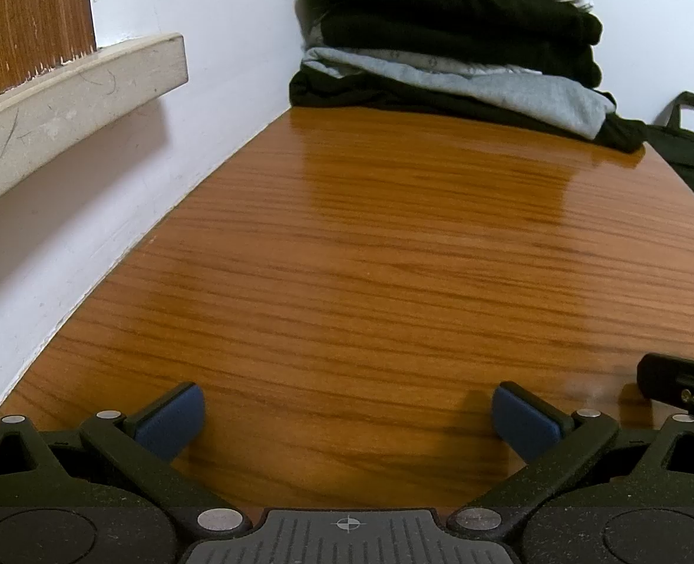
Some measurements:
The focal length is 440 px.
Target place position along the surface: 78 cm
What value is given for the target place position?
The target place position is given as 78 cm.
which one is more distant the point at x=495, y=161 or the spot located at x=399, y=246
point at x=495, y=161
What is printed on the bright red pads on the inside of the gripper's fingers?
The pads on the gripper's fingers are dark blue rather than red, and no print can be seen on them.
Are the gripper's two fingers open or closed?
The gripper's fingers are open, with a wide gap between them.
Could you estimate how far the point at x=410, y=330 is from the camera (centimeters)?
18.9
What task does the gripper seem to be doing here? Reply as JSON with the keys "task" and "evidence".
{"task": "unclear", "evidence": "the gripper is empty over a wooden surface, with a pile of fabric at the far end"}
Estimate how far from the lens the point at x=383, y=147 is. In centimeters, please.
34.7
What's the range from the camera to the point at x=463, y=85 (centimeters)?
41.2
